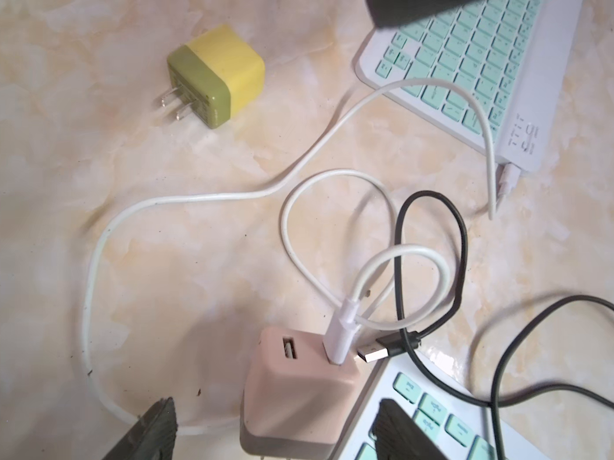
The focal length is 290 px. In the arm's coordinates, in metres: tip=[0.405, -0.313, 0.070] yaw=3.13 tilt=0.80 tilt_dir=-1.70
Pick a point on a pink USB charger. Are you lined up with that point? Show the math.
Pink USB charger: pixel (297, 386)
Going straight down, the gripper lands at: (265, 409)
Offset right in the picture: about 0.011 m
Offset up in the picture: about 0.008 m
Picture right, in the arm's axes = (cos(yaw), sin(yaw)) = (cos(3.13), sin(3.13)) = (-1.000, 0.012)
Picture up, in the arm's axes = (-sin(yaw), cos(yaw)) = (-0.012, -1.000)
Move = offset right * picture right + offset up * picture up = 0.011 * (-1.000, 0.012) + 0.008 * (-0.012, -1.000) = (-0.011, -0.008) m
Target = tip + move = (0.405, -0.313) + (-0.011, -0.008) = (0.394, -0.321) m
Distance to move = sqrt((-0.011)^2 + (-0.008)^2) = 0.014 m
Lined up (within 0.02 m)? 0.014 < 0.02, so yes
